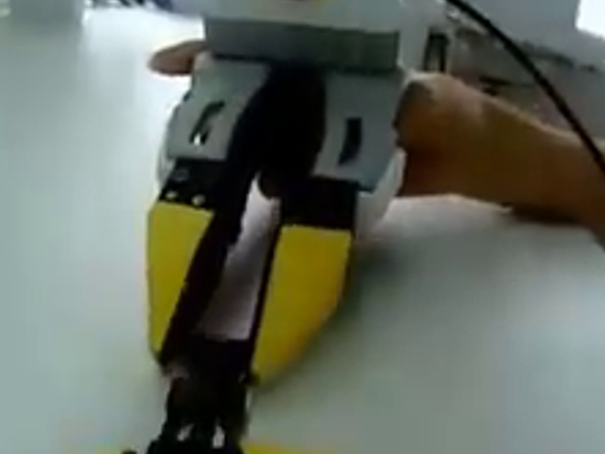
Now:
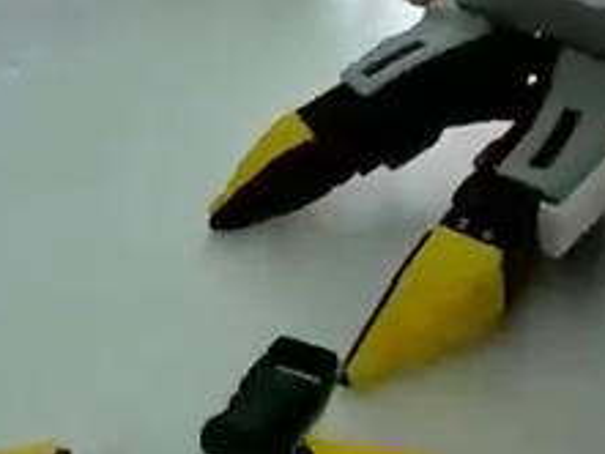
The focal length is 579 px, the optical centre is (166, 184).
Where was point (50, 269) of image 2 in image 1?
out of view
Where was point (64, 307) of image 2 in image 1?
out of view
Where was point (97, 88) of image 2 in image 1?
out of view
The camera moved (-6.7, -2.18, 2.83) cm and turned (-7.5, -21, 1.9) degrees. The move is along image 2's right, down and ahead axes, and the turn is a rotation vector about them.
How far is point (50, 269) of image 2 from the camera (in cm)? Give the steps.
Same point in image 1: out of view, so can't triangulate
Depth by eye: about 19.9 cm
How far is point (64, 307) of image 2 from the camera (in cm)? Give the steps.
Same point in image 1: out of view, so can't triangulate
Depth by eye: about 18.1 cm
